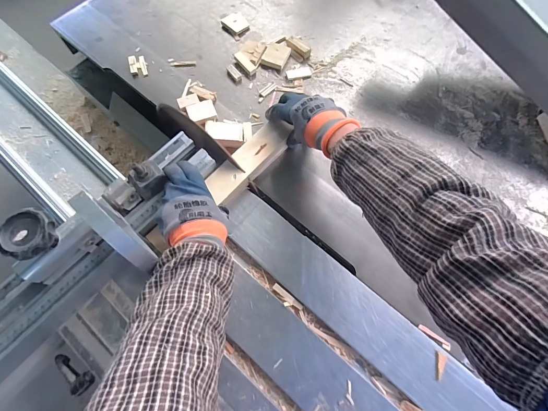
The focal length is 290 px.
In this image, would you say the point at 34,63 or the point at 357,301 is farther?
the point at 34,63

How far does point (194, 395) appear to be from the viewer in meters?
0.23

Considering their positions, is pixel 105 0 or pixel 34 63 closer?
pixel 105 0

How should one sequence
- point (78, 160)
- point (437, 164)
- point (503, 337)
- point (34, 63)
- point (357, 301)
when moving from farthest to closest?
point (34, 63), point (78, 160), point (357, 301), point (437, 164), point (503, 337)

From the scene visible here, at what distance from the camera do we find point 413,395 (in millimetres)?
406

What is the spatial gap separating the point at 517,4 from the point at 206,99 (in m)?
0.53

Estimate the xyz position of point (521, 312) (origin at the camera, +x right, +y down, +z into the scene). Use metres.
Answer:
(0.163, 0.071, 0.193)

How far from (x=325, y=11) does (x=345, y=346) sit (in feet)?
2.32

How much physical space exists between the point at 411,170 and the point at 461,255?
104 mm

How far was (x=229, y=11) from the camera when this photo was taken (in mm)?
674

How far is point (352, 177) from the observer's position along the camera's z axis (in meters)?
0.35

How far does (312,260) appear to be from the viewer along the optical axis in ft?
1.54

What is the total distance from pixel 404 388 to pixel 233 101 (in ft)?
1.85

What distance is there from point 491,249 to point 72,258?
1.558 ft

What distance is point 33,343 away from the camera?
0.40 meters

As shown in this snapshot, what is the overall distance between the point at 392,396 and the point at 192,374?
32.2 cm

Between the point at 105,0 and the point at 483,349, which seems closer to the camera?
the point at 483,349

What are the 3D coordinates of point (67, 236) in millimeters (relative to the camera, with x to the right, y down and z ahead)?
(-263, 40, 371)

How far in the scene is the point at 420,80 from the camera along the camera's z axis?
60.5 cm

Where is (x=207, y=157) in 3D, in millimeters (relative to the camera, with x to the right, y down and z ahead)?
(-107, -78, 473)

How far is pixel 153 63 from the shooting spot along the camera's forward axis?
62.2cm

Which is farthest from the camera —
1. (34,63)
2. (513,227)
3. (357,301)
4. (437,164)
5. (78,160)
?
(34,63)

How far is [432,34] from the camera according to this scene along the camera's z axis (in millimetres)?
651
